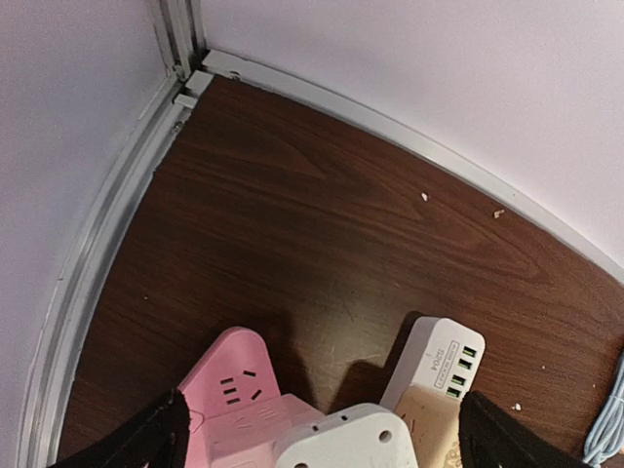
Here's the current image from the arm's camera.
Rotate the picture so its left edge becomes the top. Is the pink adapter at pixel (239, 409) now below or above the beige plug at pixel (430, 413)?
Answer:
above
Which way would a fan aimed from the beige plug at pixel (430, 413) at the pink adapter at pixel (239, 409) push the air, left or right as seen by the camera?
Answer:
left
